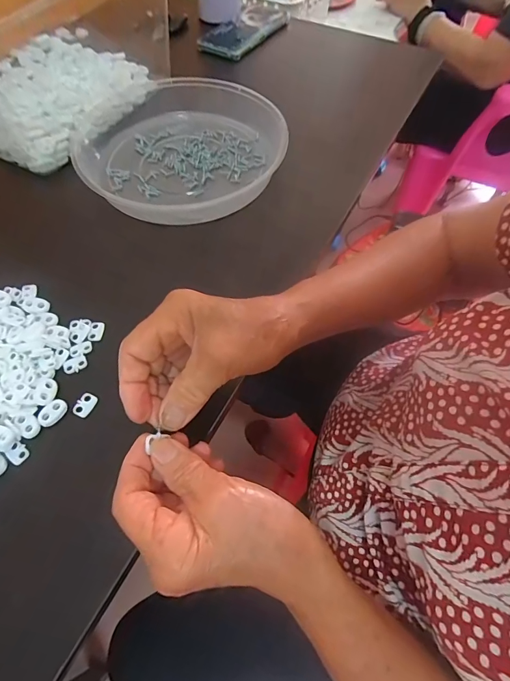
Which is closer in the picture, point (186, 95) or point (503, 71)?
point (186, 95)

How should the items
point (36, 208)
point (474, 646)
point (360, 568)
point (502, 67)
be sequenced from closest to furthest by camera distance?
point (474, 646) → point (360, 568) → point (36, 208) → point (502, 67)

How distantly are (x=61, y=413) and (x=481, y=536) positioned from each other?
0.960 ft

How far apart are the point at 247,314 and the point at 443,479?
15.3cm

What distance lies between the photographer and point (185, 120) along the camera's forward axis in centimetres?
49.6

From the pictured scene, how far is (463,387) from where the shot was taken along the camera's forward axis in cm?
22.7

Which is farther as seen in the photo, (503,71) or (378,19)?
(378,19)

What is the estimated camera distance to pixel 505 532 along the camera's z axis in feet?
0.617

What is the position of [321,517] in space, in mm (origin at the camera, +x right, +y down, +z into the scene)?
(62, 164, 347)

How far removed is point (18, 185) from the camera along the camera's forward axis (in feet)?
1.488

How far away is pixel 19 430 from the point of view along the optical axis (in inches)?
11.13

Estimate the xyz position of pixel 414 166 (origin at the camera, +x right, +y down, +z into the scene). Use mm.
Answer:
(476, -517, 1119)

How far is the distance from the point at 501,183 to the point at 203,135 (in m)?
0.898

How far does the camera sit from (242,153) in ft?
1.498

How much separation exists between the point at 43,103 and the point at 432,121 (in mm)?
997

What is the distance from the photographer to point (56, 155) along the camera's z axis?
43.7 centimetres

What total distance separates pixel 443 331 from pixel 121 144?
0.436m

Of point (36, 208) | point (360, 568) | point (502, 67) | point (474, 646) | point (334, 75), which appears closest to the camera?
point (474, 646)

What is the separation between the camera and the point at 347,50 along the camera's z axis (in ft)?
2.099

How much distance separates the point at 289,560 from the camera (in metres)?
0.191

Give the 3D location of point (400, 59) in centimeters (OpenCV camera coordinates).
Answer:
(24.1, -46.6, 62.3)

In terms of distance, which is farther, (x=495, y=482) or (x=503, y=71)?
(x=503, y=71)

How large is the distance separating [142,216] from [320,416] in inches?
16.34
